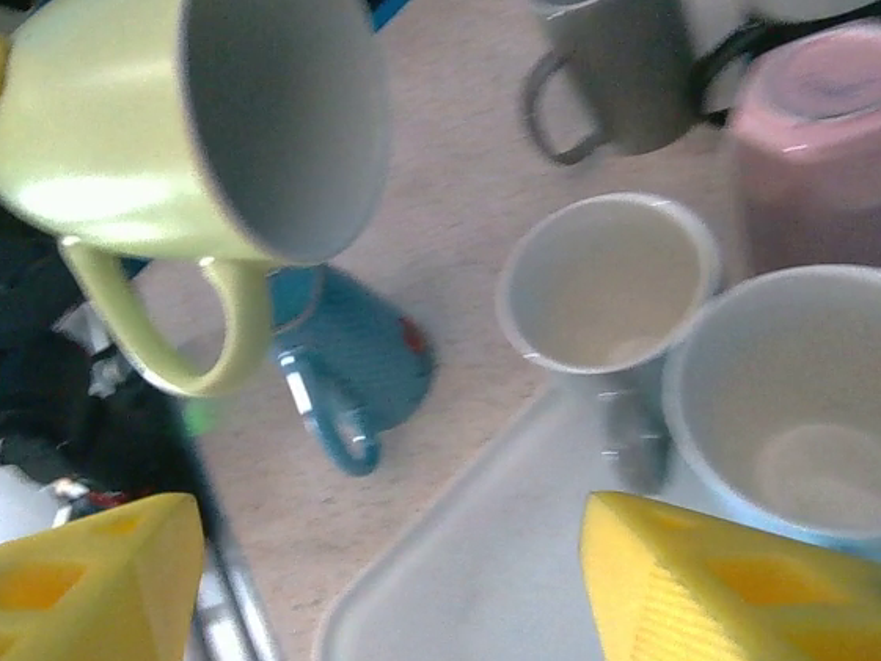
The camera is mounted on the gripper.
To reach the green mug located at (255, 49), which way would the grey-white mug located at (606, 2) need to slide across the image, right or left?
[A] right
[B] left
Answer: B
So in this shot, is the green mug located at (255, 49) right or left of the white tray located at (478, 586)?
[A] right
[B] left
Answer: B
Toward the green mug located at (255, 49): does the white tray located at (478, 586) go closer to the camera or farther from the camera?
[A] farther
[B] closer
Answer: B
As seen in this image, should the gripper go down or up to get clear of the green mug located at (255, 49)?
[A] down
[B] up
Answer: A
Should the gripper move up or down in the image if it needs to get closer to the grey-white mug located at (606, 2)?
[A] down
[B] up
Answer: B
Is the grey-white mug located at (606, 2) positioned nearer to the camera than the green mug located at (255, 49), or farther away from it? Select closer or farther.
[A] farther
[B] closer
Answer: A
